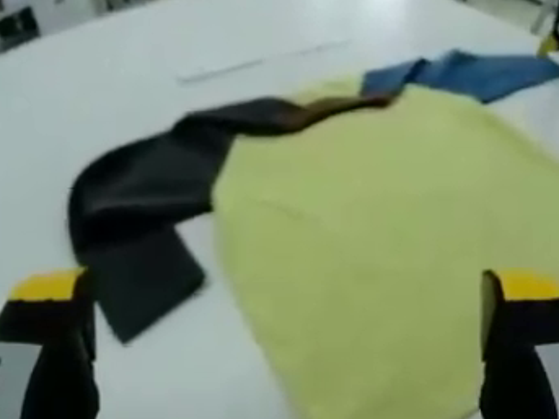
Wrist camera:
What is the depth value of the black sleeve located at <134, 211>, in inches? about 11.3 inches
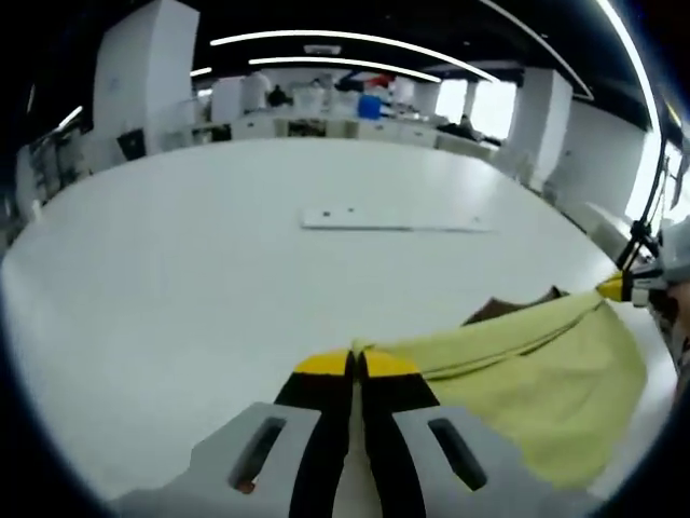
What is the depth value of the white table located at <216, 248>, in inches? about 7.9 inches
